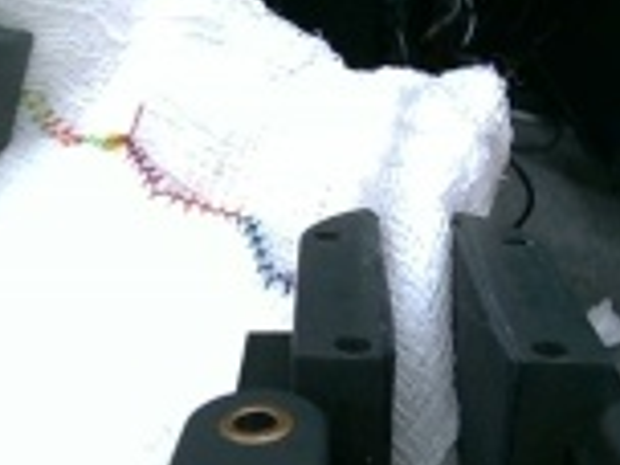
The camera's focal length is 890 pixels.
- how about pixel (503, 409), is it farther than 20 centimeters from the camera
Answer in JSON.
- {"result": false}
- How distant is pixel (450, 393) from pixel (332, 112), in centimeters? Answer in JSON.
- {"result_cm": 7.3}
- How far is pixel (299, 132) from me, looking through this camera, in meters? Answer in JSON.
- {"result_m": 0.157}
